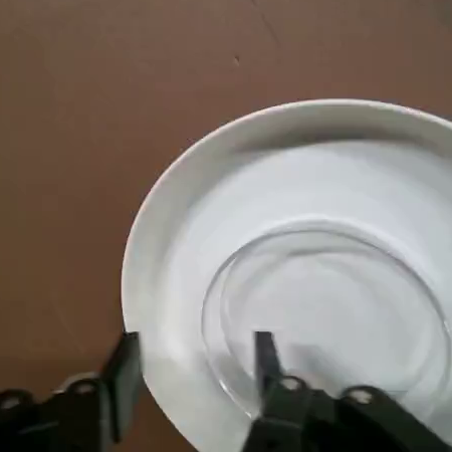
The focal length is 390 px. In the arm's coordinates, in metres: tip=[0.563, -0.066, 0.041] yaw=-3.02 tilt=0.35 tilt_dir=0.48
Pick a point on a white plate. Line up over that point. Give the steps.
White plate: pixel (396, 175)
Spot straight below the gripper: (225, 310)
Offset right in the picture ~ 0.069 m
Offset up in the picture ~ 0.068 m
Picture right, in the arm's axes = (cos(yaw), sin(yaw)) = (cos(-3.02), sin(-3.02)) = (-0.993, -0.121)
Picture up, in the arm's axes = (-sin(yaw), cos(yaw)) = (0.121, -0.993)
Move = offset right * picture right + offset up * picture up = 0.069 * (-0.993, -0.121) + 0.068 * (0.121, -0.993) = (-0.060, -0.076) m
Target = tip + move = (0.563, -0.066) + (-0.060, -0.076) = (0.503, -0.142) m
Length of the move = sqrt((-0.060)**2 + (-0.076)**2) = 0.097 m
Lined up already (within 0.02 m)? 0.097 >= 0.02, so no
